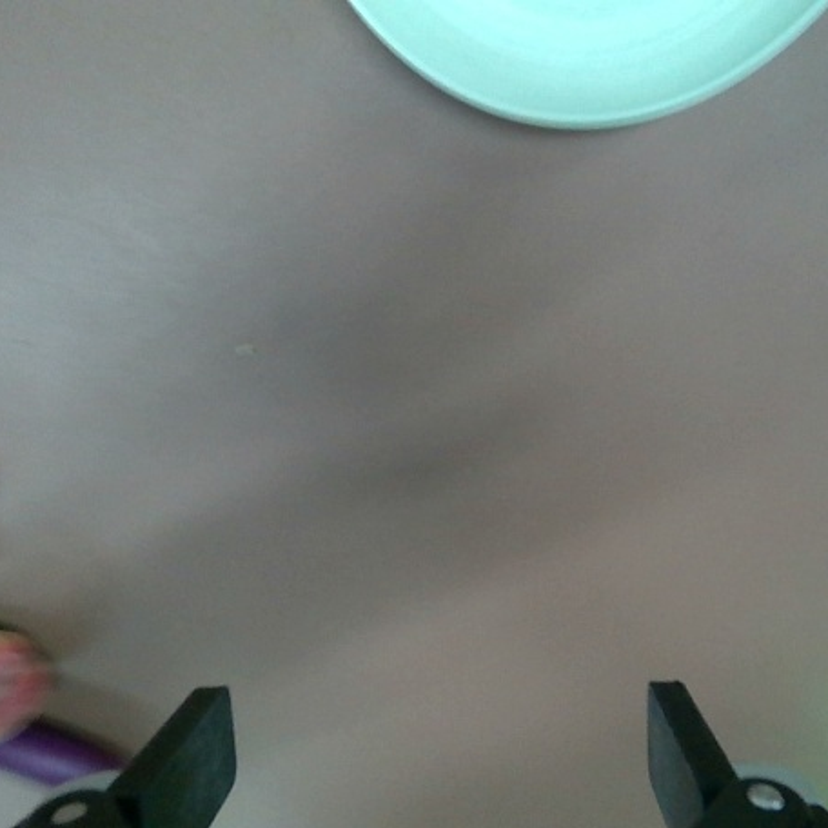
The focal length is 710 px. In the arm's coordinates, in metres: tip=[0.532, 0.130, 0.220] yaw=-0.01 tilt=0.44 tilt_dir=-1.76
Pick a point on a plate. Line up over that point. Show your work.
Plate: pixel (592, 55)
Going straight down, the gripper lands at: (496, 327)
Offset right in the image ≈ 0.039 m
Offset up in the image ≈ 0.121 m
Image right, in the arm's axes = (cos(yaw), sin(yaw)) = (cos(-0.01), sin(-0.01)) = (1.000, -0.010)
Image up, in the arm's axes = (-sin(yaw), cos(yaw)) = (0.010, 1.000)
Move = offset right × image right + offset up × image up = 0.039 × (1.000, -0.010) + 0.121 × (0.010, 1.000) = (0.040, 0.121) m
New position = tip + move = (0.532, 0.130) + (0.040, 0.121) = (0.572, 0.251) m
Distance to move = √(0.040² + 0.121²) = 0.127 m
Already lined up (within 0.02 m)? 0.127 ≥ 0.02, so no
